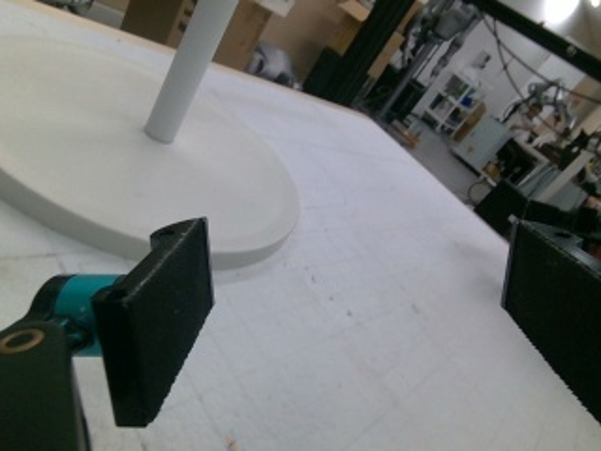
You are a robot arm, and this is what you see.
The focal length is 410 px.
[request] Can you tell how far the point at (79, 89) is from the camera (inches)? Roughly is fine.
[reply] 10 inches, roughly.
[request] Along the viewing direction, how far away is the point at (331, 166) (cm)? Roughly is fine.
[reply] Roughly 44 centimeters from the viewpoint.
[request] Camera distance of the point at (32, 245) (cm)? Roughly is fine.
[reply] The camera is 17 centimeters from the point at (32, 245).
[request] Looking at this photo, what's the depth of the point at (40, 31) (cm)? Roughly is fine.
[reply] The point at (40, 31) sits about 31 centimeters away.
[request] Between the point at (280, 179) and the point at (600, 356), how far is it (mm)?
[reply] approx 262 millimeters
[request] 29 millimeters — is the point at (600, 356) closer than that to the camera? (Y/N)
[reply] N
